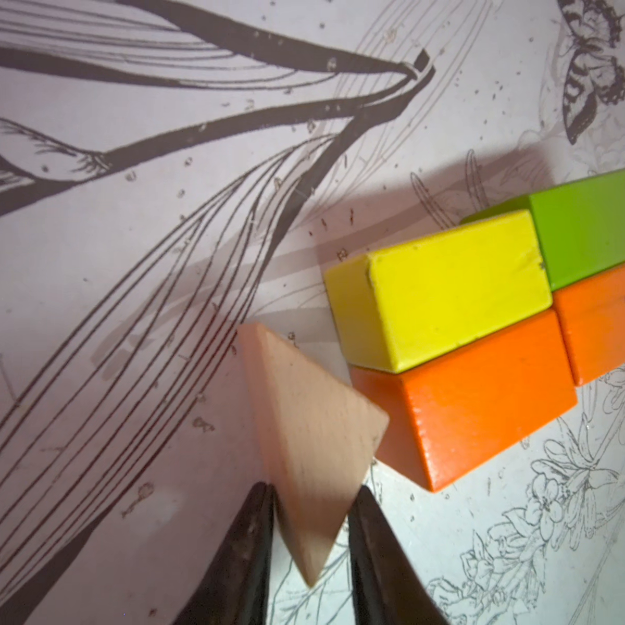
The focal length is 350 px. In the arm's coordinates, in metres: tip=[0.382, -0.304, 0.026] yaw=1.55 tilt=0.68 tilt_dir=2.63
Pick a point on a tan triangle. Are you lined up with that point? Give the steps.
Tan triangle: at (307, 432)
Going straight down, the gripper lands at: (314, 504)
Offset right in the picture ≈ -0.008 m
Offset up in the picture ≈ 0.021 m
Picture right, in the arm's axes = (cos(yaw), sin(yaw)) = (cos(1.55), sin(1.55)) = (0.021, 1.000)
Picture up, in the arm's axes = (-sin(yaw), cos(yaw)) = (-1.000, 0.021)
Move = offset right × picture right + offset up × picture up = -0.008 × (0.021, 1.000) + 0.021 × (-1.000, 0.021) = (-0.021, -0.008) m
New position = tip + move = (0.382, -0.304) + (-0.021, -0.008) = (0.361, -0.312) m
Length of the move = √((-0.021)² + (-0.008)²) = 0.022 m
Lined up (within 0.02 m)? 0.022 ≥ 0.02, so no
